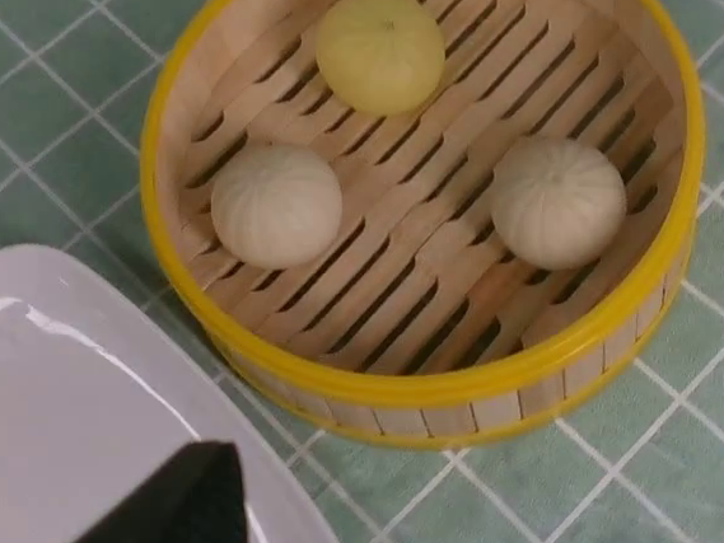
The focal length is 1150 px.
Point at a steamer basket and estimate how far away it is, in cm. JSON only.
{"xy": [424, 343], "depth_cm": 45.7}
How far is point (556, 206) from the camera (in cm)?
43.9
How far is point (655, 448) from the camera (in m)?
0.455
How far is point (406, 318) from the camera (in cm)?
46.6
